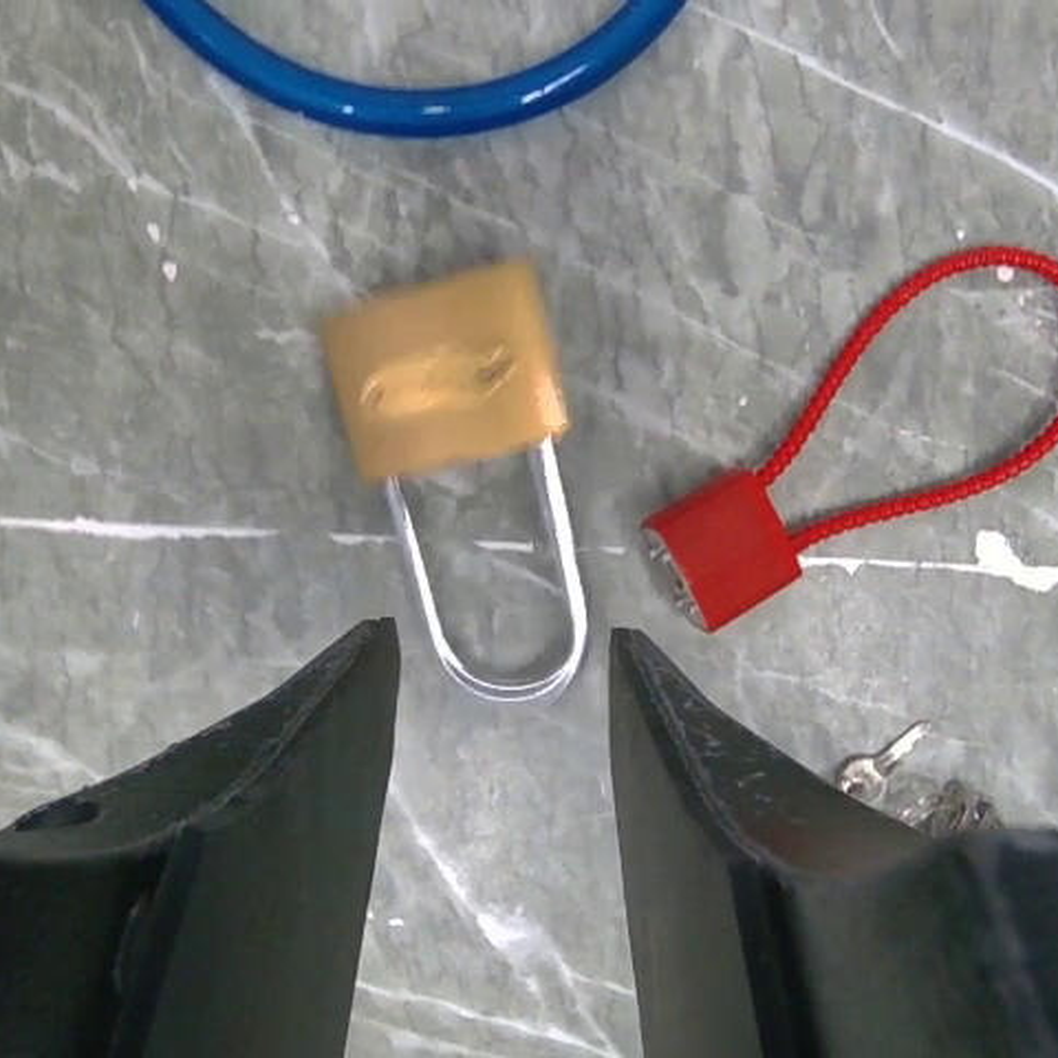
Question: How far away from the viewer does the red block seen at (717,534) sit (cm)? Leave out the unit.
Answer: 24.6

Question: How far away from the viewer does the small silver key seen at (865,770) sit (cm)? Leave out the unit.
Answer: 27.4

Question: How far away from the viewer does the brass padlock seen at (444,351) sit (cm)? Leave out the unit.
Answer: 23.5

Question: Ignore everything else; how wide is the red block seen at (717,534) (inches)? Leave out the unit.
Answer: 1.3

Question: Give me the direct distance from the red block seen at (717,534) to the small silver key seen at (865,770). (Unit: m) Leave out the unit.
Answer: 0.088

